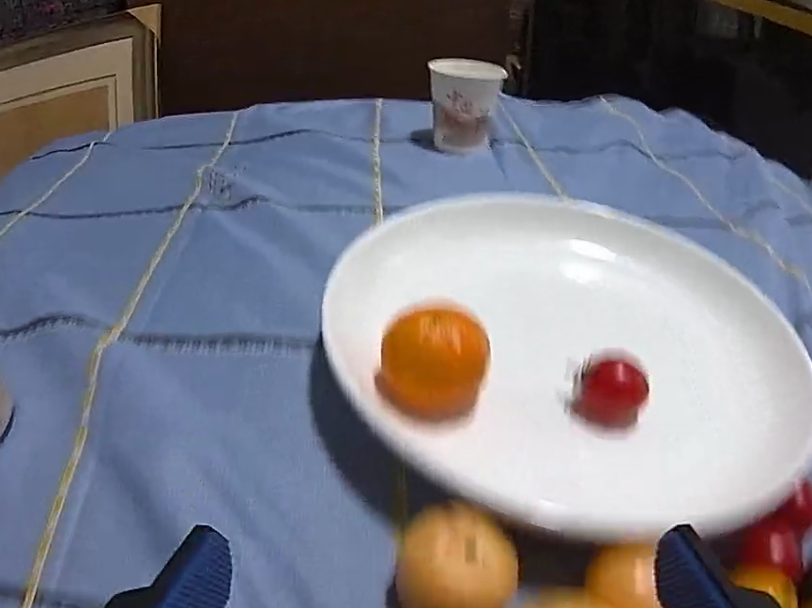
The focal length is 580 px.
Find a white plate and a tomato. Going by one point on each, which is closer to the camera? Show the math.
White plate: pixel (561, 283), depth ≈ 34.6 cm
Tomato: pixel (614, 385), depth ≈ 25.2 cm
Compare the depths: 25.2 < 34.6
Closer: tomato
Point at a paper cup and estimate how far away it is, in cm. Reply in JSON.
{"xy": [462, 84], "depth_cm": 47.2}
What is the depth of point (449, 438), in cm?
24.2
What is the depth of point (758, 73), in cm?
126.1
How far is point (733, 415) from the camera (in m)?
0.271
